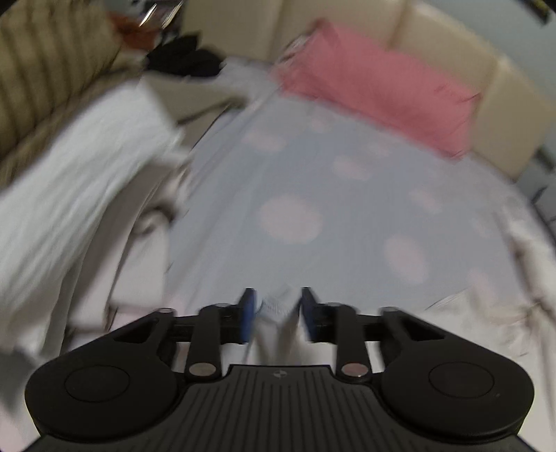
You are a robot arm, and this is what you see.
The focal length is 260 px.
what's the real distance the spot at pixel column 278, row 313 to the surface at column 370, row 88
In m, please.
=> 0.748m
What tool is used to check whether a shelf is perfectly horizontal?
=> A spirit level
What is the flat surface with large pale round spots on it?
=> A bed with a spotted sheet
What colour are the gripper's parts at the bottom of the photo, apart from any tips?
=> They are black.
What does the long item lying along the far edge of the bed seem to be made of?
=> It seems to be made of soft fabric.
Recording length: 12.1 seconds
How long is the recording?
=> The recording is 12.1 seconds long.
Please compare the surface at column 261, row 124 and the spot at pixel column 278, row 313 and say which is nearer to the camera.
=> the spot at pixel column 278, row 313
